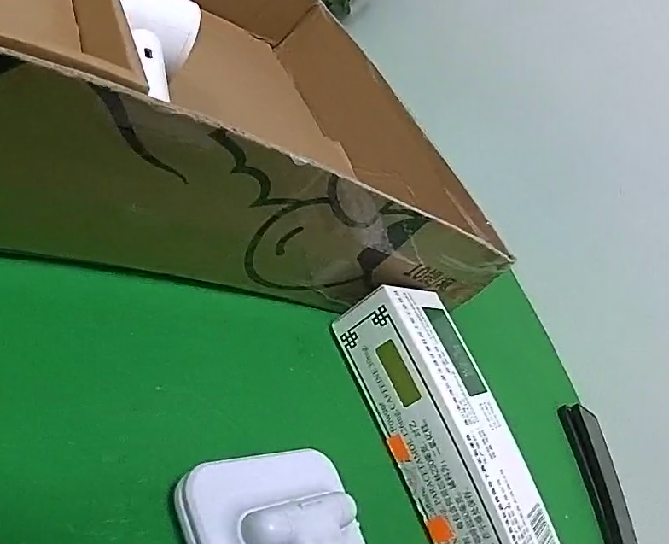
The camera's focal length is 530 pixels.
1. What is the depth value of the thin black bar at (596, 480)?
44.3 centimetres.
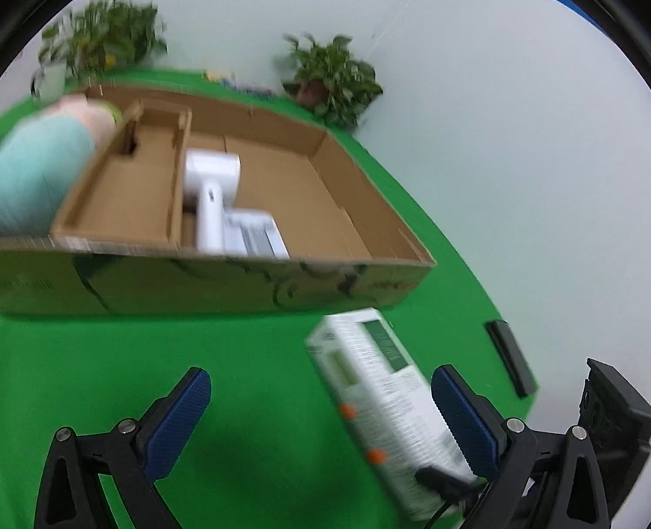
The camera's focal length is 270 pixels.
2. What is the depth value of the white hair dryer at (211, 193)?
21.8 centimetres.
